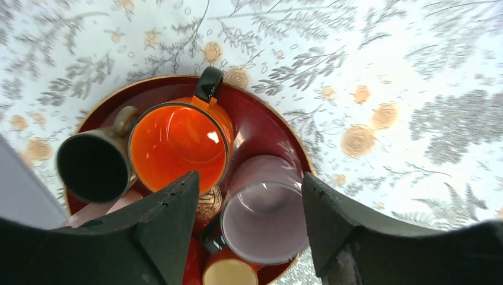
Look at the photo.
Question: The dark cup seen at 92,168 lands on which side, right or left, if the image is flipped side-to-side?
Answer: right

Question: From the camera's view, which way should the small cream-coloured cup seen at 228,274 be slid if it is meant to get closer to the dark cup seen at 92,168 sideways: right or left?
Answer: left

Question: If the image were displayed upside down on a monitor, which of the greyish-mauve mug seen at 264,217 or the small cream-coloured cup seen at 228,274 would a viewer see further down the screen?
Answer: the greyish-mauve mug

Question: If a gradient fades the image to black at its top edge, which of the dark cup seen at 92,168 or the small cream-coloured cup seen at 228,274 would be dimmed more?
Answer: the dark cup

Question: If this photo were flipped left-to-right, would the orange mug seen at 178,145 appear to the left or right of the greyish-mauve mug seen at 264,217?
Answer: right

